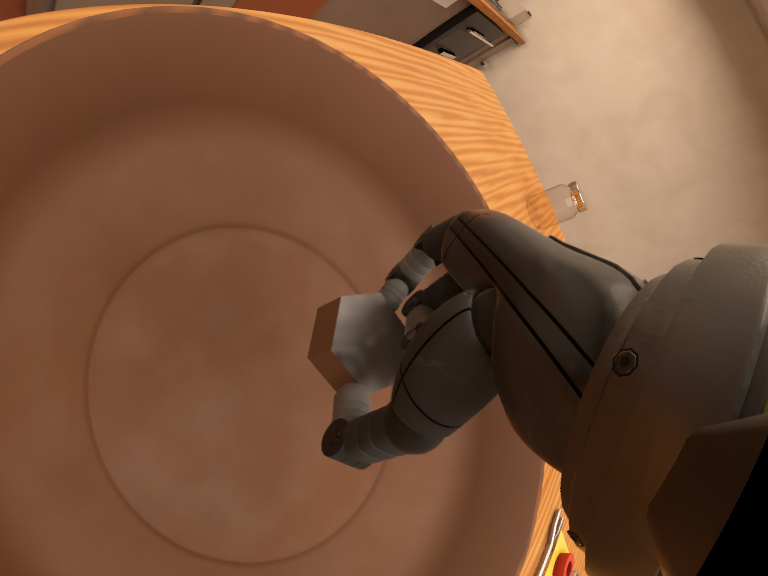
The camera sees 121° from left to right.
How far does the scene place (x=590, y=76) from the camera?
2145 mm

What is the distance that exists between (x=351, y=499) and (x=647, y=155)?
3.051 m

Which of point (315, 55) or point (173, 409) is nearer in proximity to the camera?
point (173, 409)

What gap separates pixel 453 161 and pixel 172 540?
0.967 feet

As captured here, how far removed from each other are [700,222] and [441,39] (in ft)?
7.820

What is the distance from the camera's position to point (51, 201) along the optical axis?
108mm

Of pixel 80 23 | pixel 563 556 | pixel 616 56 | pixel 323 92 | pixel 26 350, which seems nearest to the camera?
pixel 80 23

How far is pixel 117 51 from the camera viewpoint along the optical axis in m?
0.100

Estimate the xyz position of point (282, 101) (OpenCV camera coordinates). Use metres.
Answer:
(-0.062, -0.113, 0.194)

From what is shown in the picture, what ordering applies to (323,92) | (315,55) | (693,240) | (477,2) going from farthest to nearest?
1. (693,240)
2. (477,2)
3. (323,92)
4. (315,55)

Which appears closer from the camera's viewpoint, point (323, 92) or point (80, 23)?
point (80, 23)

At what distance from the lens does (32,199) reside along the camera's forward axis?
98 millimetres

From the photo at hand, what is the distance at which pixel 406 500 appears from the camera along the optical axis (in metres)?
0.225

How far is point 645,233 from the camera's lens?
238.6 cm

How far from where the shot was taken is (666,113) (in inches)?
75.49

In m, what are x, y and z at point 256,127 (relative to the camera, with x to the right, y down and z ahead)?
(-0.078, -0.098, 0.197)

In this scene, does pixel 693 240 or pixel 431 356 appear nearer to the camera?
pixel 431 356

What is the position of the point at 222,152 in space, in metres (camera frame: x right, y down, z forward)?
(-0.094, -0.079, 0.187)

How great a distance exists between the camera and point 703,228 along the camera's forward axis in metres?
2.061

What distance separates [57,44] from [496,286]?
17.0 cm

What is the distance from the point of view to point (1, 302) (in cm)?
8.7

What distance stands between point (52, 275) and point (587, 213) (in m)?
3.162
